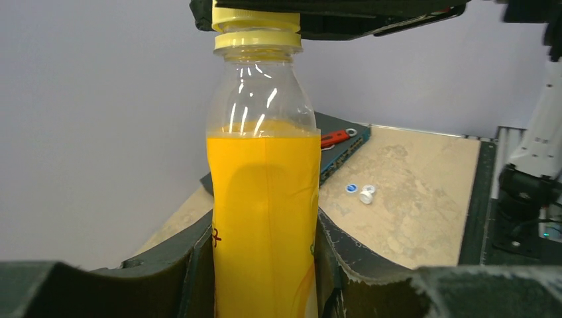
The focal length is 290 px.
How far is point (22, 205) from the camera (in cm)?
54.1
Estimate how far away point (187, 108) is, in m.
0.799
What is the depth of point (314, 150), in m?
0.103
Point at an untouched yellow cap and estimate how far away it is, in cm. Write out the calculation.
Pixel: (240, 19)
Edge pixels: (212, 24), (299, 23)
Size in pixels = sqrt((299 - 212)**2 + (24 - 23)**2) = 87 px
Real size ~ 2.9 cm
Distance from the camera = focal length * real size / size in pixels = 290 * 2.9 / 87 = 9.7 cm
